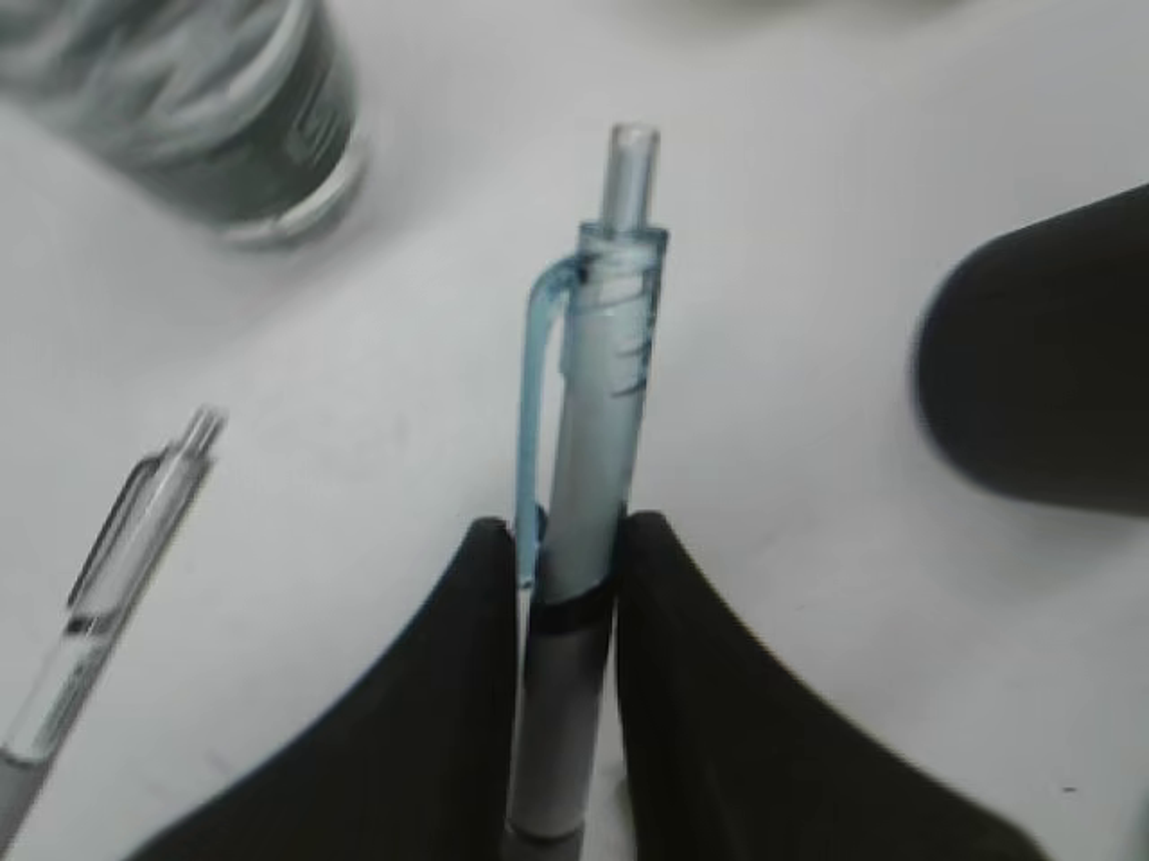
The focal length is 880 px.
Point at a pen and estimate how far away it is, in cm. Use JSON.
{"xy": [157, 494], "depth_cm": 24.0}
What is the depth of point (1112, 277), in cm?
17.0
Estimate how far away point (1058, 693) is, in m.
0.27
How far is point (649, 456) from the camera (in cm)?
25.7
